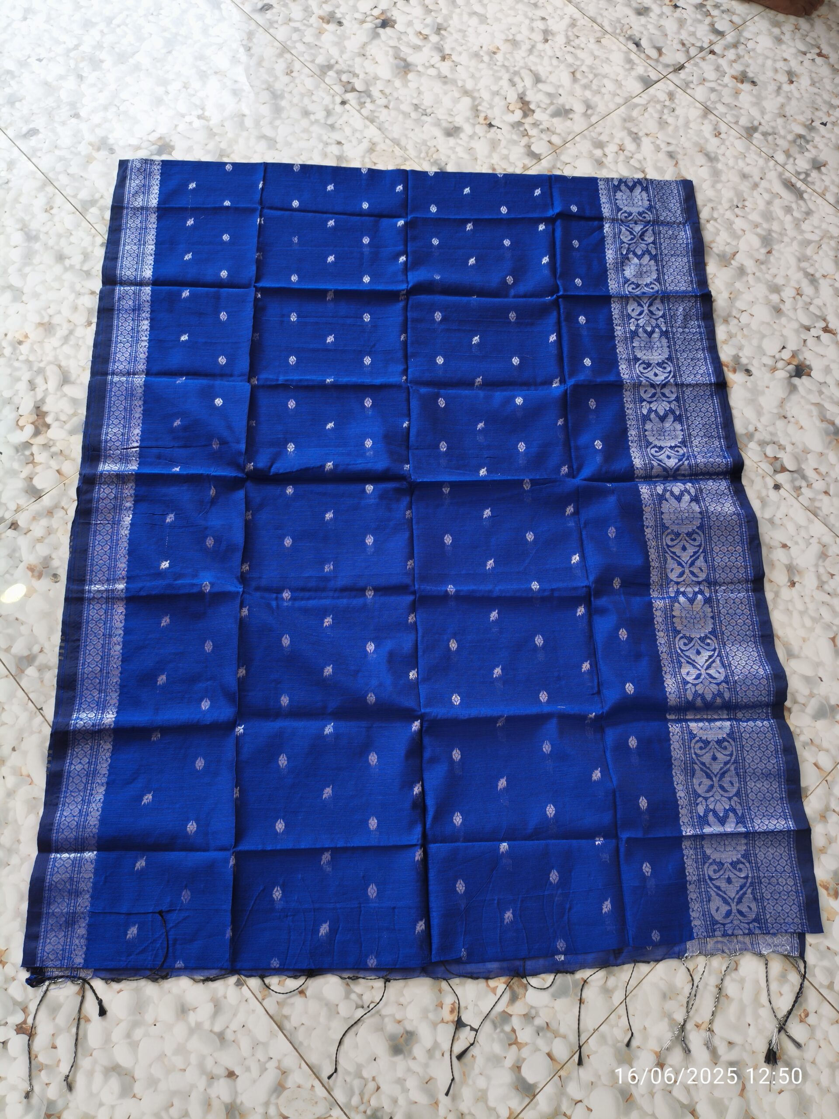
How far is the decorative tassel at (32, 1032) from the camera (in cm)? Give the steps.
Edges: (74, 973), (68, 1092)
Real size ≈ 16.1 cm
Size in the image = √((74 - 68)² + (1092 - 973)²) = 119 px
Focal length ≈ 840 px
Distance = focal length × real size / size in the image = 840 × 16.1 / 119 = 113.6 cm
